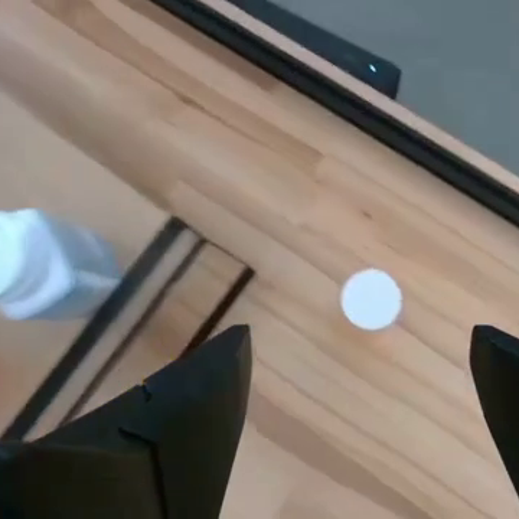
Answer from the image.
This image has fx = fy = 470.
Query: If you set aside whichever of the white bottle at 19,260 and the round white cap at 372,294 is farther from the camera, is the white bottle at 19,260 what remains?
Options: no | yes
Result: yes
Query: After mirroring the image left-to-right, is the round white cap at 372,294 on the right or left side?
Options: right | left
Result: left
Query: Turning the picture a quarter turn counterclockwise, is the white bottle at 19,260 then above or below the round white cap at 372,294?
Options: above | below
Result: below
